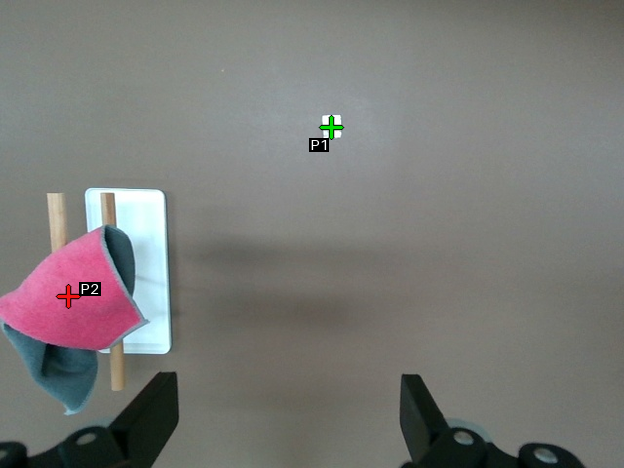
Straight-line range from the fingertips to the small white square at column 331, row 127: 16 in.
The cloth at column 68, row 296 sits 14 in from the camera.
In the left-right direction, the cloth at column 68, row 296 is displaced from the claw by 9 in to the left.
